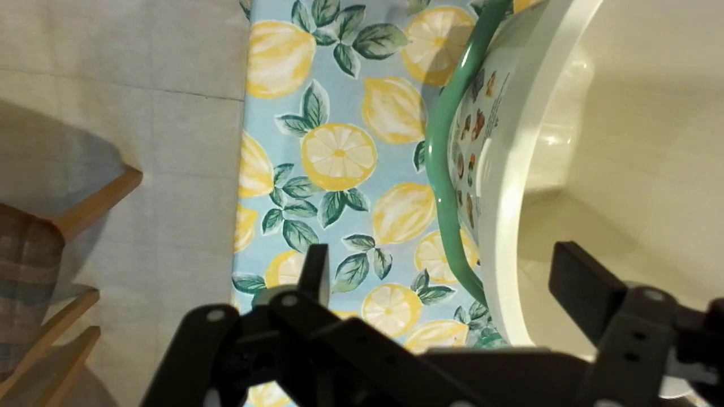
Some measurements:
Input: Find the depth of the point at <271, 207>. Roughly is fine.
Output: I'd say 457 mm.
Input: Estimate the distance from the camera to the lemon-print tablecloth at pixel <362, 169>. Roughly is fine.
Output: It's 454 mm away.
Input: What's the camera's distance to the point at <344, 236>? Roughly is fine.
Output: Around 476 mm.
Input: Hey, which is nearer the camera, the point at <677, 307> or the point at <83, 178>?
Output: The point at <677, 307> is in front.
